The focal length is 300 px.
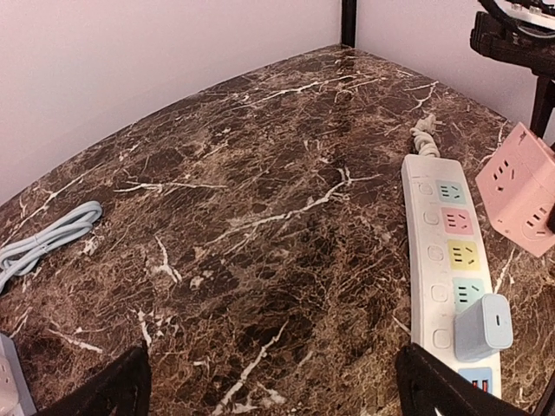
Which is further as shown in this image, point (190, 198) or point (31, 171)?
point (31, 171)

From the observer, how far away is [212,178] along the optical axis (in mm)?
382

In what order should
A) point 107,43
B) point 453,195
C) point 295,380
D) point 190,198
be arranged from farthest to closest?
1. point 107,43
2. point 190,198
3. point 453,195
4. point 295,380

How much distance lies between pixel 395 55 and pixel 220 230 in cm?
66.3

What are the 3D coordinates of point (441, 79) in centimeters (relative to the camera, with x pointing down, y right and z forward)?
(-31.2, 41.2, 58.7)

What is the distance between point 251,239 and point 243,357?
0.408 feet

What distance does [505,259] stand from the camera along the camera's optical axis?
0.26m

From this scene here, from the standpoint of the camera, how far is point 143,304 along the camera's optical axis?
27.1 centimetres

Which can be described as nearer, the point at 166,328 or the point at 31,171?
the point at 166,328

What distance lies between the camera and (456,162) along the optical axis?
1.054 feet

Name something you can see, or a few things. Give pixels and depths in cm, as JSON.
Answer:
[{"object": "pale blue charger", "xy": [483, 325], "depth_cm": 15.7}]

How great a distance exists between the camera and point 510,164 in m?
0.15

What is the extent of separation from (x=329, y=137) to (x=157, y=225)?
0.873 ft

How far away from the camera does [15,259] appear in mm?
308

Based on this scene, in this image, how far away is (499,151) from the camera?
0.17m

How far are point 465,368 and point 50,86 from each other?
2.190 feet

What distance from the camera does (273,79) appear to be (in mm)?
564

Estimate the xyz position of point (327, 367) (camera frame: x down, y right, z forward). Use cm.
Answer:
(13.2, 4.7, 22.1)
